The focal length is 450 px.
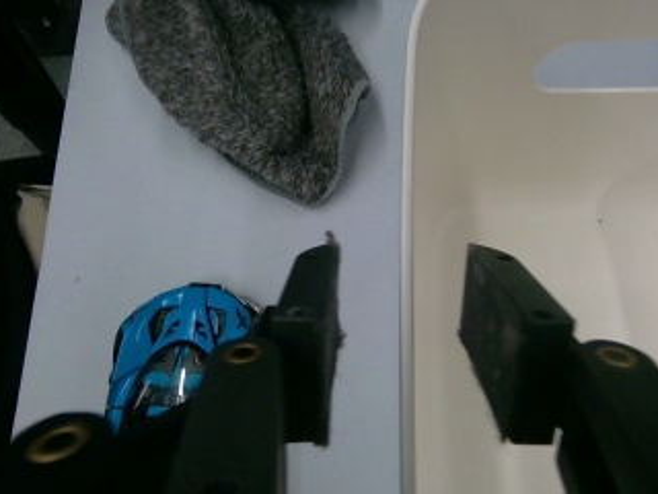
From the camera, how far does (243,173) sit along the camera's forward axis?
26.8cm

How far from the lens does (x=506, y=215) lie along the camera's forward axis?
0.242m

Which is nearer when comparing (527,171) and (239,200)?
(527,171)

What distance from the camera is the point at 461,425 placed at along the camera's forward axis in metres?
0.212

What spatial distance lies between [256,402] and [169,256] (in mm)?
211

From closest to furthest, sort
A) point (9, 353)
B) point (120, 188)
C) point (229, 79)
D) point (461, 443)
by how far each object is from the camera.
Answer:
point (461, 443) → point (229, 79) → point (120, 188) → point (9, 353)

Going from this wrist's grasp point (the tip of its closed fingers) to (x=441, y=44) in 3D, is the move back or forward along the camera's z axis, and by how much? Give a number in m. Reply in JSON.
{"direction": "forward", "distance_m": 0.022}

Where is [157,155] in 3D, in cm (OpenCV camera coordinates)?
(-10.4, -5.6, 27.9)

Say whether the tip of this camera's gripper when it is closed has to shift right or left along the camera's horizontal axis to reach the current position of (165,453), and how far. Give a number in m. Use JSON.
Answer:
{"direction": "left", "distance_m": 0.039}

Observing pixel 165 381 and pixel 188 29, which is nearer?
pixel 165 381

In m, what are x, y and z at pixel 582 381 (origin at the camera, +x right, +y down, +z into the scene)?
(0.038, 0.020, 0.065)

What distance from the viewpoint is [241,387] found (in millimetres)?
66

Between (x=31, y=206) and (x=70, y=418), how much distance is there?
390 mm

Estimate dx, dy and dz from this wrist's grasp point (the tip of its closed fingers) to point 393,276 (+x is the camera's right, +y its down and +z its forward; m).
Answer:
(0.019, 0.009, 0.127)

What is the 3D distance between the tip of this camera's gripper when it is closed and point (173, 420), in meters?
0.062

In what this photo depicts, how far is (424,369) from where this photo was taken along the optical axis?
0.222 m

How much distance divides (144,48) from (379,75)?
13.7 centimetres

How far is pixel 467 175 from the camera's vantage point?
8.94 inches

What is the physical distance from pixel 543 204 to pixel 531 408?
7.61 inches

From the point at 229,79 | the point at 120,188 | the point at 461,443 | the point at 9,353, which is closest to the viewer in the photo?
the point at 461,443

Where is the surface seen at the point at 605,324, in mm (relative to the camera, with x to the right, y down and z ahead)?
(140, 39, 217)

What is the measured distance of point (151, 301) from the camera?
9.13 inches

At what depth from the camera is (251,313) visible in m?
0.229

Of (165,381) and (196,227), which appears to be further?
(196,227)

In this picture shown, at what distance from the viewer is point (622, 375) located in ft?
0.206

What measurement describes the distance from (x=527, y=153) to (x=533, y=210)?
4.5cm

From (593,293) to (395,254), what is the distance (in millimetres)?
104
